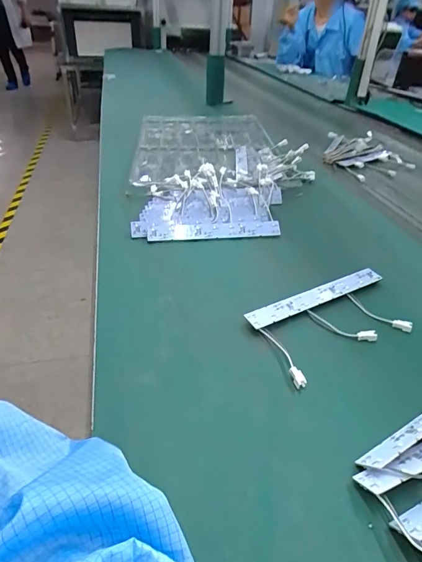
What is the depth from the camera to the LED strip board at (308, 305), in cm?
44.7
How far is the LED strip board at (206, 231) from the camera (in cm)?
59.2
